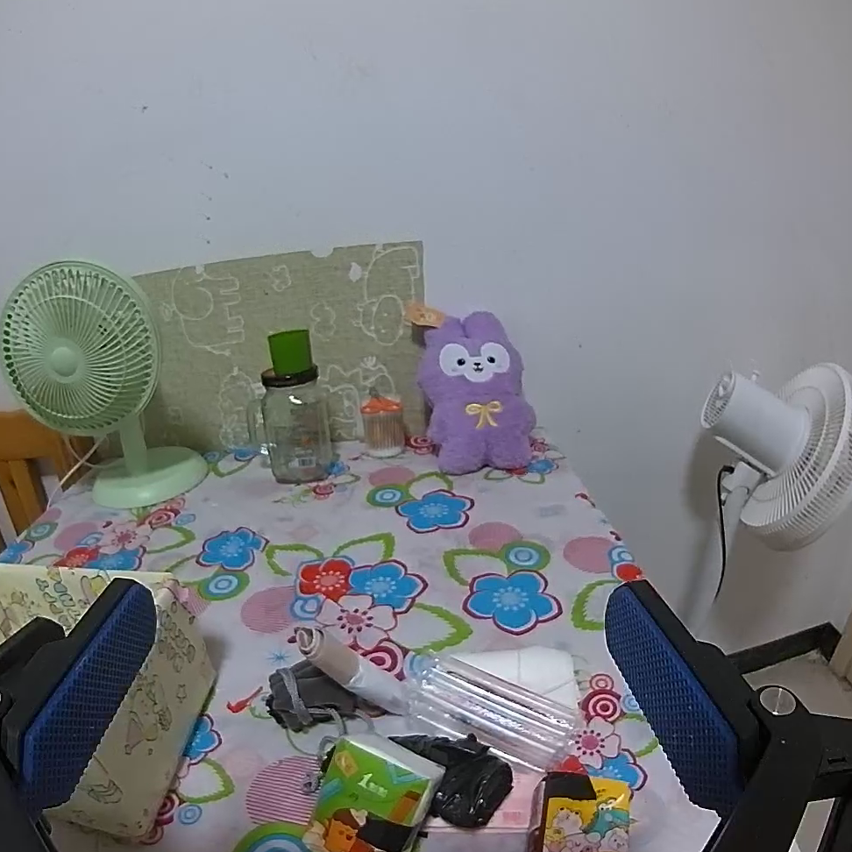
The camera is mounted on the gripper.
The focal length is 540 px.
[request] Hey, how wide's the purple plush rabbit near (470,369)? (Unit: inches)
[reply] Roughly 4.7 in.
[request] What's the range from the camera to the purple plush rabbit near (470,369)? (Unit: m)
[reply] Roughly 0.679 m.
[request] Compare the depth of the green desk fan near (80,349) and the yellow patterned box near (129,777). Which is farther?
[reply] The green desk fan.
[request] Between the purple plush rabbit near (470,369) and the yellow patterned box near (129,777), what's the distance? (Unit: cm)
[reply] Roughly 58.2 cm.
